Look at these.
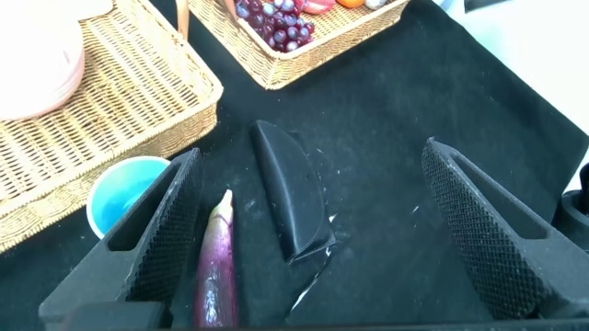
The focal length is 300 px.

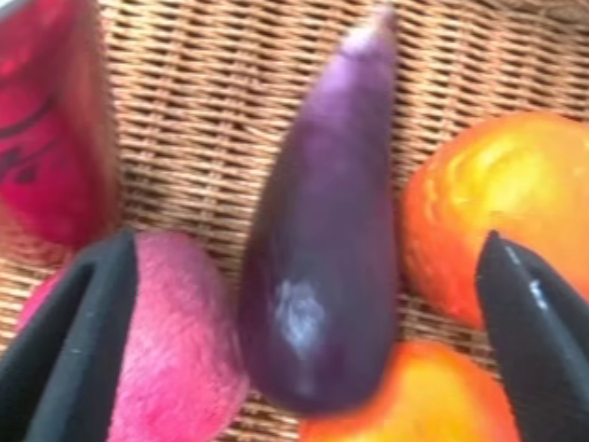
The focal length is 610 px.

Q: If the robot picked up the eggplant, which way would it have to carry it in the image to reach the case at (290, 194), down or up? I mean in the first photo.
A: up
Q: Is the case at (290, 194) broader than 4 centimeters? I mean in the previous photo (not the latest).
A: Yes.
